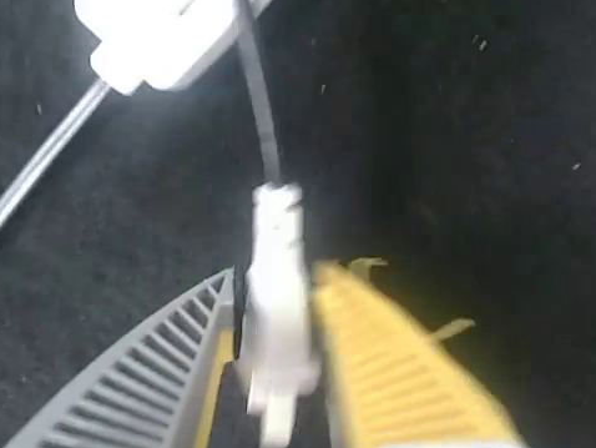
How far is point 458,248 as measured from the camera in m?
0.154

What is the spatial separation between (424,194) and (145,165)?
0.077m

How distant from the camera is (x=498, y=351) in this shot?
0.512 feet

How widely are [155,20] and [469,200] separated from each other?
91mm

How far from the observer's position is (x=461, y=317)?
156mm

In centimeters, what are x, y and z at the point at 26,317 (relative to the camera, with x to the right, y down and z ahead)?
(-7.8, 2.7, 16.5)

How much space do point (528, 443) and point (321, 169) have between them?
3.71 inches

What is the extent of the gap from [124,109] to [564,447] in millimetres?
153

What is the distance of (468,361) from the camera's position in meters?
0.157

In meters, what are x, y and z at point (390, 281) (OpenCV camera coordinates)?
(0.026, 0.016, 0.156)

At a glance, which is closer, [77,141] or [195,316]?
[195,316]

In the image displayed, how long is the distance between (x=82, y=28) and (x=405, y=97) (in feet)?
0.296

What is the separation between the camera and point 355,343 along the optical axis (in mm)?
104

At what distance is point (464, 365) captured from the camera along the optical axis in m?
0.157

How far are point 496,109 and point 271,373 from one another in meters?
0.090

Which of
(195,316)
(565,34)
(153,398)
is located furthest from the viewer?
(565,34)

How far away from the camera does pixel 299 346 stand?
0.388 feet

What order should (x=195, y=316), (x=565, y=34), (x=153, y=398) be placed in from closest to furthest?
(x=153, y=398) < (x=195, y=316) < (x=565, y=34)

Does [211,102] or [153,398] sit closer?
[153,398]

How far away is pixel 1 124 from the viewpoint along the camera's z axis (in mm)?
159

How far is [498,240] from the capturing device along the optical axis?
0.153 meters

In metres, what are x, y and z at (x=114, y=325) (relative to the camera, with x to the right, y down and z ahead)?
(-0.052, 0.029, 0.163)

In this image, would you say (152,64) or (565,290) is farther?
(565,290)
